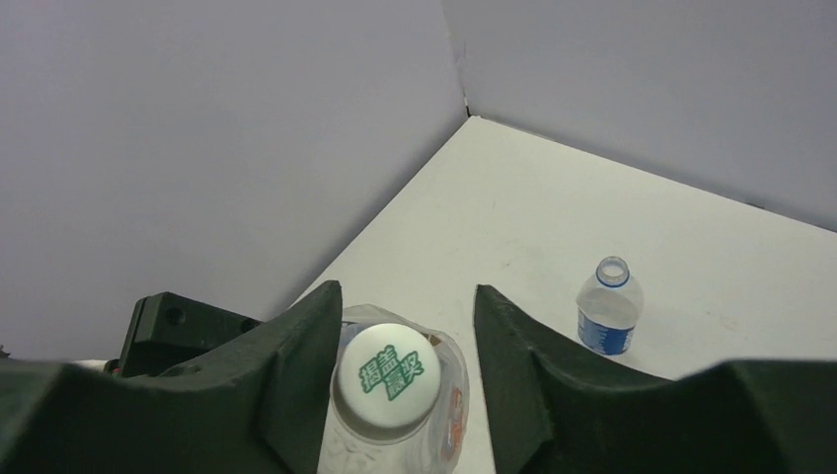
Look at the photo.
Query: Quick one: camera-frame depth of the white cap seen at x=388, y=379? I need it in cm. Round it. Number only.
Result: 12
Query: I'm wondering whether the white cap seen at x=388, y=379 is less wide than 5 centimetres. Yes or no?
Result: Yes
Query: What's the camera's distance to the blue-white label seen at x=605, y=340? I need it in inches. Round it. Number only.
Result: 20
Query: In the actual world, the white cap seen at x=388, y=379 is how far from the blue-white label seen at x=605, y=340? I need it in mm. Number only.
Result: 449
